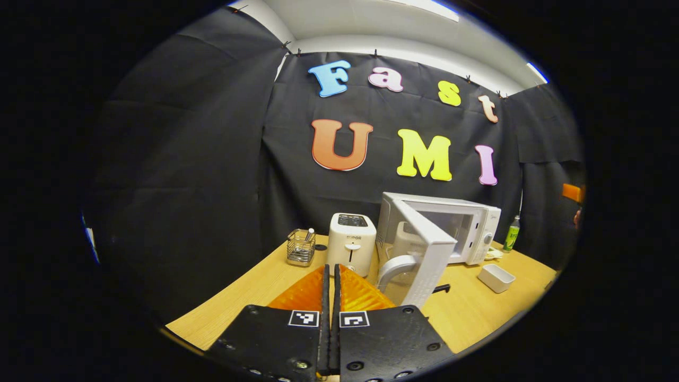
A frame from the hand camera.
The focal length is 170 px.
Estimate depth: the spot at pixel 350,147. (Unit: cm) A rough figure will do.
It's about 81 cm away.
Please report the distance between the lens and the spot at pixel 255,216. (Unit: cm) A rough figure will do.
Looks like 76 cm.
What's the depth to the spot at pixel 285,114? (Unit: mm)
Maybe 772 mm.
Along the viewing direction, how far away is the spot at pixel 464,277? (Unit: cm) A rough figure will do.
Looks like 35 cm.
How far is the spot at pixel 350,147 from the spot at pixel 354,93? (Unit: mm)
I'd say 389 mm.
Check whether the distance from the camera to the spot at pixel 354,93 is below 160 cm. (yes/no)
yes
